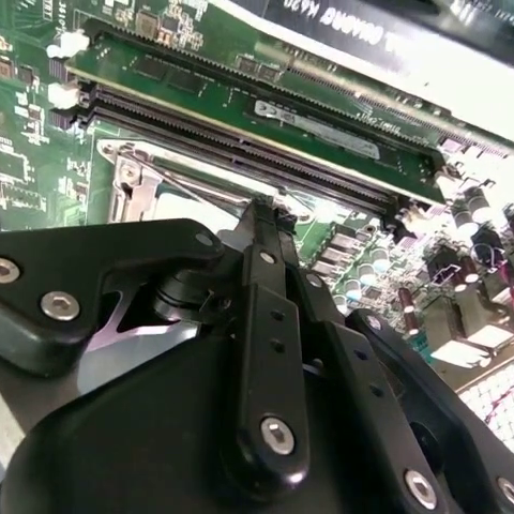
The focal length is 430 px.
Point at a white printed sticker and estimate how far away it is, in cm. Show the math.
Position in the image: (360, 147)
Edges: (254, 105), (379, 154)
Apparent size = √((379 − 254)² + (154 − 105)²) = 134 px
Actual size ≈ 4.8 cm
Distance = focal length × actual size / apparent size = 430 × 4.8 / 134 = 15.4 cm
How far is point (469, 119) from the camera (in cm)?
8.6
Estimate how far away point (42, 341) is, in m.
0.066
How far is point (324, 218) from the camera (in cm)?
20.1
